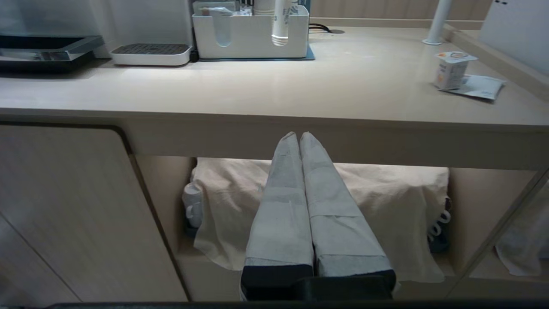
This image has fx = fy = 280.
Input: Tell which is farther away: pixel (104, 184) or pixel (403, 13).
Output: Pixel (403, 13).
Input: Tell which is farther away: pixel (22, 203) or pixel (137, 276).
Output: Pixel (137, 276).
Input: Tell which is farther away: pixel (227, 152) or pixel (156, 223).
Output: Pixel (156, 223).
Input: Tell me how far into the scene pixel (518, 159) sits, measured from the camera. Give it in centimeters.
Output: Approximately 50.0 cm.
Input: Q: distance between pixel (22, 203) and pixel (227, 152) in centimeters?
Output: Approximately 54.6 cm.
